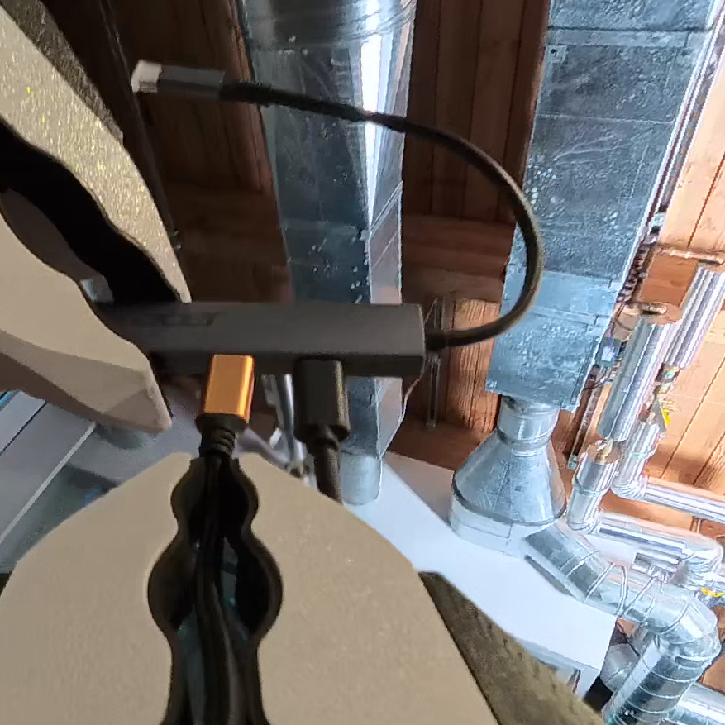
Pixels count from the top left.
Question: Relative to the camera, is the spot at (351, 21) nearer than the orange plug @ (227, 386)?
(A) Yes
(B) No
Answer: (B) No

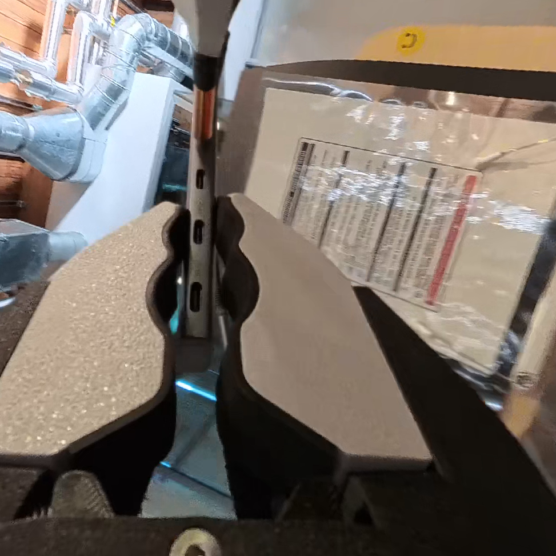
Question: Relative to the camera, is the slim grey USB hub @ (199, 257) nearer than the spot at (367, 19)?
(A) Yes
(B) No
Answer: (A) Yes

